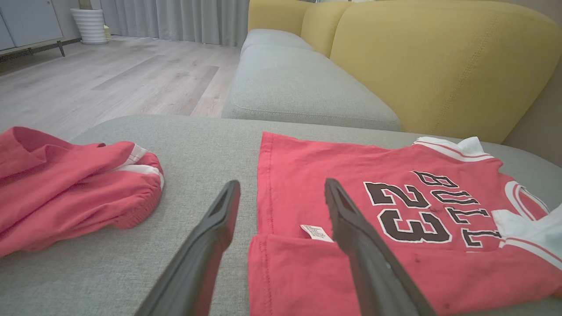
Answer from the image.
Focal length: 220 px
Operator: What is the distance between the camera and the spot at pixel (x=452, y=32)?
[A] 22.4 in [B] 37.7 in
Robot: A
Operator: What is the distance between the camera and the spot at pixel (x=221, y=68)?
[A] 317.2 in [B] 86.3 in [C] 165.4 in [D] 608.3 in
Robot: B
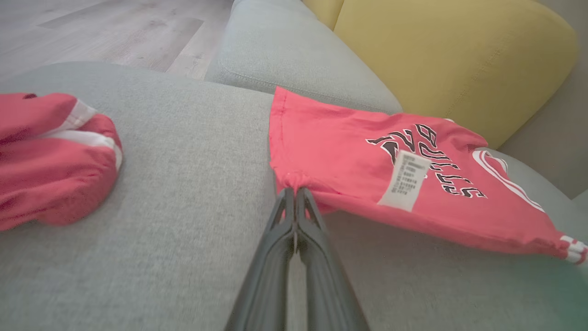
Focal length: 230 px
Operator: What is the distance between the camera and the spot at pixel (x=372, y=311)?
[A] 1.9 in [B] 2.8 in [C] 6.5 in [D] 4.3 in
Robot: C
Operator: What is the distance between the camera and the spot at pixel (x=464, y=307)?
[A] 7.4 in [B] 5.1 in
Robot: A
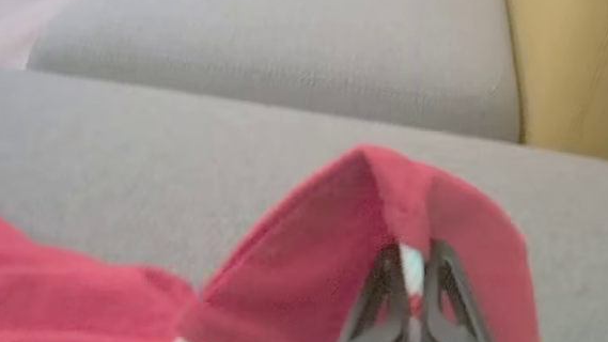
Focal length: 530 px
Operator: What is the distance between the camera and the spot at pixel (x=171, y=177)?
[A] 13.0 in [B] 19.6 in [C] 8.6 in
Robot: A
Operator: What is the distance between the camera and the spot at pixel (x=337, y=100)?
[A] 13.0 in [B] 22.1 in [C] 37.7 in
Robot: B
